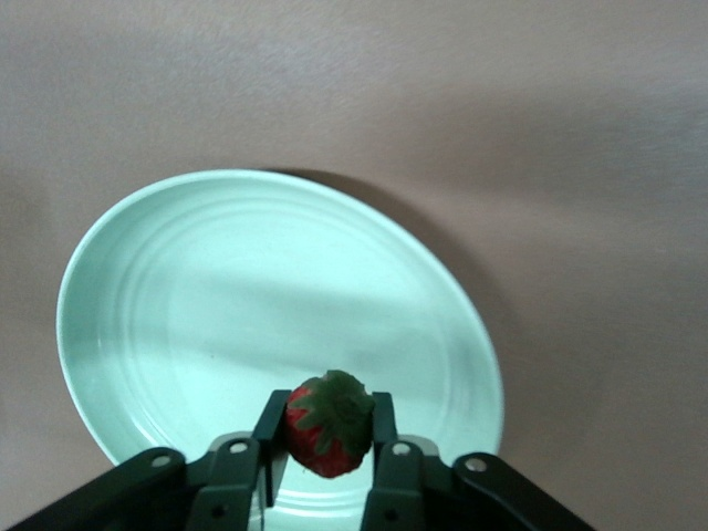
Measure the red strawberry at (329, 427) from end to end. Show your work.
True size ≈ 3.3 cm
Edges: (329, 371), (329, 477)
Size in pixels = 477 - 371 = 106 px
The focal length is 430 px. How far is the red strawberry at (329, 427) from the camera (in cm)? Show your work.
Distance = focal length * true size / size in pixels = 430 * 3.3 / 106 = 13.4 cm
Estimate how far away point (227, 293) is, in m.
0.196
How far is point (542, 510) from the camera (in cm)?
9.3
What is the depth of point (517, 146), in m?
0.154
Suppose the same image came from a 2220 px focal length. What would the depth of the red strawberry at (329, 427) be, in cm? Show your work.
Distance = focal length * true size / size in pixels = 2220 * 3.3 / 106 = 69.1 cm
